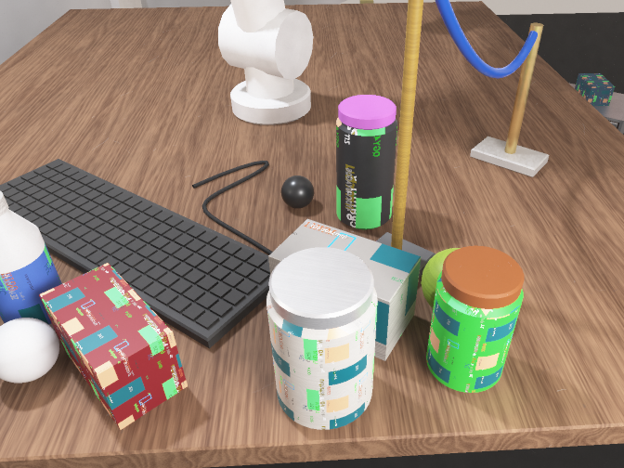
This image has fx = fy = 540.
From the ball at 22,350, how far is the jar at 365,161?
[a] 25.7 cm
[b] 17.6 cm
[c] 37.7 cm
[c] 37.7 cm
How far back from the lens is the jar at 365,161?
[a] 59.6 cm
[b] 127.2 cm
[a] 59.6 cm
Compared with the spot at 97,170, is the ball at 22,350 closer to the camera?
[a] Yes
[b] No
[a] Yes
